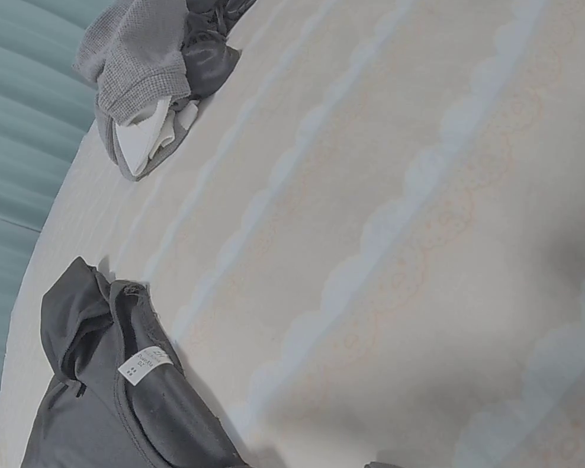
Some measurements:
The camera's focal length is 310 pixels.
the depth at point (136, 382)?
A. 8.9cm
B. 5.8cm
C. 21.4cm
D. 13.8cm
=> D
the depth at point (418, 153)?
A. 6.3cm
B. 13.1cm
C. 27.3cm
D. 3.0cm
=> B
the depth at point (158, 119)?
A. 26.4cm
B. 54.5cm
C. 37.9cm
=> A
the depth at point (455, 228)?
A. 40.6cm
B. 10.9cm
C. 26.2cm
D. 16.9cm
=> B
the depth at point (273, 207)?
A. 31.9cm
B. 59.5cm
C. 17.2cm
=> C
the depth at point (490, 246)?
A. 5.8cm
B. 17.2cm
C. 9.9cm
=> C
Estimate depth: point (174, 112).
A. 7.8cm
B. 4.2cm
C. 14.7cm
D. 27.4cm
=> D
